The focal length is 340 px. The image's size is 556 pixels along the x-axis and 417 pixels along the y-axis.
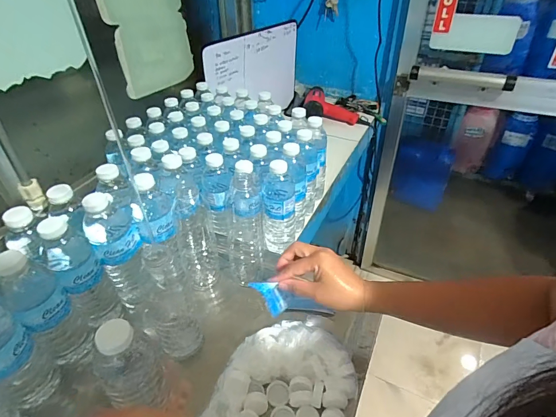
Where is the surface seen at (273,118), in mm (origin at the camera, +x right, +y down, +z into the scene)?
(-10, -209, 799)

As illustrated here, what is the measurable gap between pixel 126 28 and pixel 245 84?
0.386 m

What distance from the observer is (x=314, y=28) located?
122.1 cm

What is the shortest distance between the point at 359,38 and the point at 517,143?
133.4 centimetres

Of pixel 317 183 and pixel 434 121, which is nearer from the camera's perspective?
pixel 317 183

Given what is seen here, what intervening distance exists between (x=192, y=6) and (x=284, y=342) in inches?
49.28

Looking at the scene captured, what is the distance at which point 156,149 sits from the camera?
663 mm

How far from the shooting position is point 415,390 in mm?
1315

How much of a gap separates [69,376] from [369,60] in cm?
122.7

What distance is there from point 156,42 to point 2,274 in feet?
2.104

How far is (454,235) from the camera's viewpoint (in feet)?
7.280

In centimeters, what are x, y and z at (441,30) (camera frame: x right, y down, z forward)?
(50.6, -55.2, 106.2)

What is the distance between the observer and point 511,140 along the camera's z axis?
194.9cm

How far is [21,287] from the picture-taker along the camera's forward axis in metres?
0.404

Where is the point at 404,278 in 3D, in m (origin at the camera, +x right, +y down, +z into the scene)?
(0.618, 0.339, 1.671)

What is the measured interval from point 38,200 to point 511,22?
1.245m

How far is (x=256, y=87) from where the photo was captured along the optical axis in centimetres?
111.0

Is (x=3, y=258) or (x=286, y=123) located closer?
(x=3, y=258)

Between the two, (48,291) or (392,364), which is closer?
(48,291)

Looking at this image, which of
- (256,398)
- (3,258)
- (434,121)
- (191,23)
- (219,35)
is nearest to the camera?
(3,258)

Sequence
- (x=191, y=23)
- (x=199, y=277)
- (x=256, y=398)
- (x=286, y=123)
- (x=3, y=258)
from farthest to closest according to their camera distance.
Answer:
(x=191, y=23)
(x=286, y=123)
(x=199, y=277)
(x=256, y=398)
(x=3, y=258)

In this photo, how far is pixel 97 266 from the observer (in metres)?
0.491

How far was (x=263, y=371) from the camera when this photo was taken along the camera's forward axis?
45.8 cm
